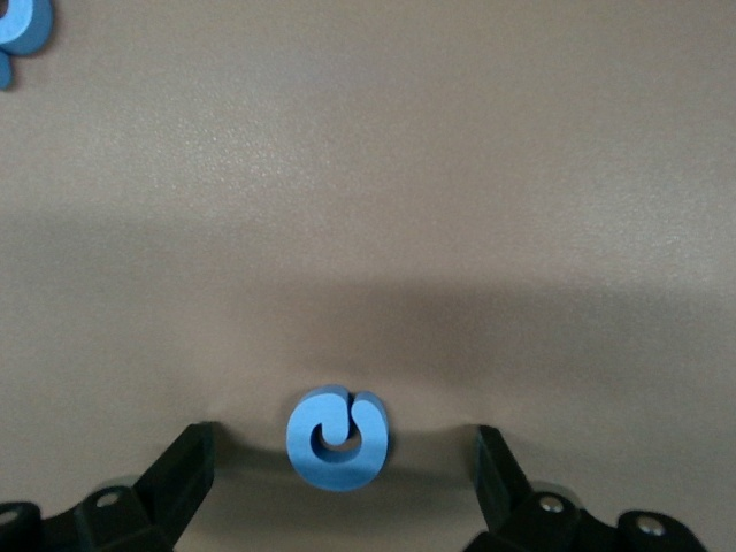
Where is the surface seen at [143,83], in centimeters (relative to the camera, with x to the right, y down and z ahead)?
(-7.0, -6.1, 13.5)

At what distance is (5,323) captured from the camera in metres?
0.143

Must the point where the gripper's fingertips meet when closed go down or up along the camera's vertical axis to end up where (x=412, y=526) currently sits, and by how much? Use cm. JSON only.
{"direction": "down", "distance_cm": 1.9}

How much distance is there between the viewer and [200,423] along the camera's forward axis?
0.147 m

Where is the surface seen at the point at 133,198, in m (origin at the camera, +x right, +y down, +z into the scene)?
(-0.074, -0.026, 0.138)

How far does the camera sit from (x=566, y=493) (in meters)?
0.142

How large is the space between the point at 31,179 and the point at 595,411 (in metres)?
0.193

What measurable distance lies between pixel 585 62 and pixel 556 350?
88 millimetres

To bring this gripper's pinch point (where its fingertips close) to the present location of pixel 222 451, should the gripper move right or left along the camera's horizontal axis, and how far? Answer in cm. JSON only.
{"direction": "left", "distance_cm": 3.8}

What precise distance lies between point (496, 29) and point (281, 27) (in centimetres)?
6.4

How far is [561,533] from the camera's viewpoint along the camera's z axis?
0.311 feet

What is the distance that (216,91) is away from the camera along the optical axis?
0.135m

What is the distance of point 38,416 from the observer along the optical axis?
14.5cm

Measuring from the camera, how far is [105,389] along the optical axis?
0.472 feet

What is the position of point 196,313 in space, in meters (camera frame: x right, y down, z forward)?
(-0.056, 0.010, 0.141)

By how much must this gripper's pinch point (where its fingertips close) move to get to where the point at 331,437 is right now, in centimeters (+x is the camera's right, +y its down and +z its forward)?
(-0.2, -1.3, -2.6)

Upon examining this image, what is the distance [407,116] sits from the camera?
0.442 ft

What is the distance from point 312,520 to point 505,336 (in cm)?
8.8

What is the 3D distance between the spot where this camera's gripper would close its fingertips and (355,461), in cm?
2.7

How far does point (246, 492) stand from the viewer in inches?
5.76

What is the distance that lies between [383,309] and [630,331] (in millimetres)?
78

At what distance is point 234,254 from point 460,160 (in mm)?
76
